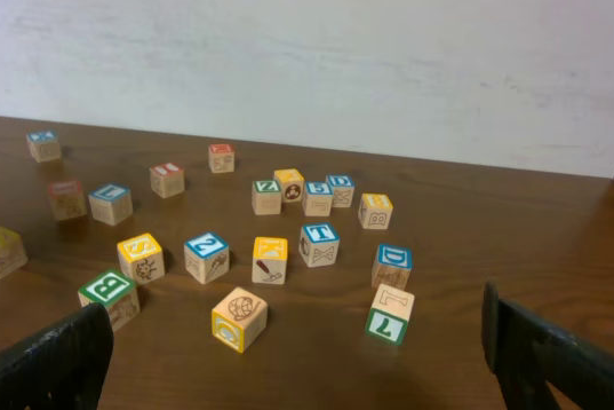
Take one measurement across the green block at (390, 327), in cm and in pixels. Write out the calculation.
Actual size ≈ 2.9 cm
Endpoints: (368, 319), (404, 333)
Apparent size = sqrt((404 - 368)^2 + (333 - 319)^2) = 39 px
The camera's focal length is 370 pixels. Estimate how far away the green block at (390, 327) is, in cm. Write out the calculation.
Distance from the camera = focal length * actual size / apparent size = 370 * 2.9 / 39 = 27.5 cm
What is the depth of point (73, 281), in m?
0.319
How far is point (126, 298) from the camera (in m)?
0.278
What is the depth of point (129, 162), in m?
0.512
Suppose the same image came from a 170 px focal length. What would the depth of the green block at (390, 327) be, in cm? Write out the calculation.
Distance from the camera = focal length * actual size / apparent size = 170 * 2.9 / 39 = 12.6 cm
